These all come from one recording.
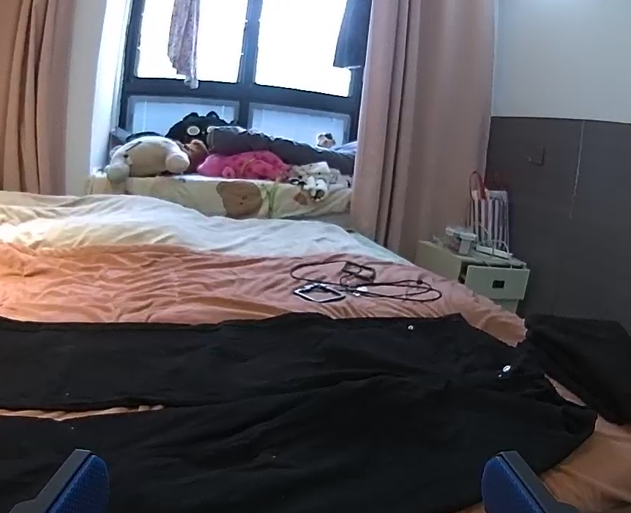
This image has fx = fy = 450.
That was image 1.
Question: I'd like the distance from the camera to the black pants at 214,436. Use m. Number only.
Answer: 0.45

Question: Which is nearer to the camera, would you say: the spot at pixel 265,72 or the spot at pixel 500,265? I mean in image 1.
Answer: spot at pixel 500,265

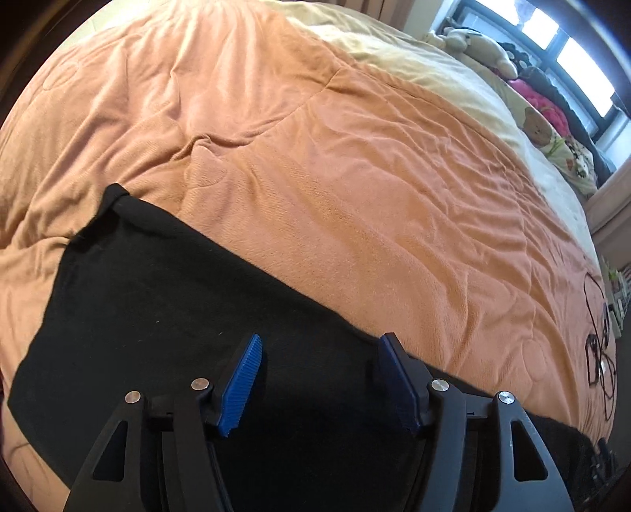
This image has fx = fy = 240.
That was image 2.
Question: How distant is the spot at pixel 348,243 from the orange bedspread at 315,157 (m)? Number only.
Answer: 0.11

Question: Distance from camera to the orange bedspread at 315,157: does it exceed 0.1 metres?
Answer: Yep

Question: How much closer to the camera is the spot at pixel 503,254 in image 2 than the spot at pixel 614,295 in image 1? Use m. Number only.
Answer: 1.27

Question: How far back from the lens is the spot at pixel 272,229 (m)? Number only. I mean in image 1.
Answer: 1.67

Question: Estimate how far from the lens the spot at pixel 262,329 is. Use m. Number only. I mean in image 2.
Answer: 0.14

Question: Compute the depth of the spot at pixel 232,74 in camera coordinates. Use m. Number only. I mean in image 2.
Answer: 0.24

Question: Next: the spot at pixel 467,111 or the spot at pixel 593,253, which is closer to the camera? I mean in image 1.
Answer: spot at pixel 593,253

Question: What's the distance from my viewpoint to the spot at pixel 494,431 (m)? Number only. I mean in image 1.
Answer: 0.49

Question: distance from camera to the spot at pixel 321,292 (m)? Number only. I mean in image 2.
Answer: 0.16

